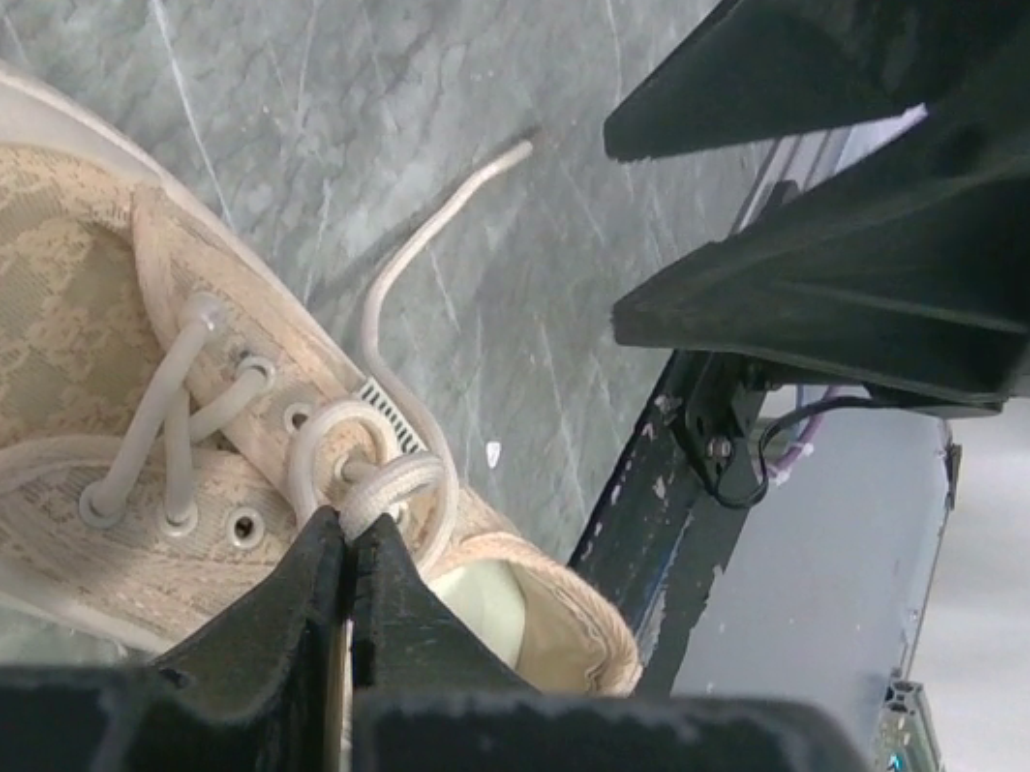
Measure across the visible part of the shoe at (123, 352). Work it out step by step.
Actual size: about 8.7 cm
Endpoints: (2, 600), (197, 204)
Size in pixels = sqrt((197 - 2)^2 + (600 - 204)^2) = 441 px
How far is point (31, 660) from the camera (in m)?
0.197
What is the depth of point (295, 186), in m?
0.247
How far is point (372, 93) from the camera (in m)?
0.267
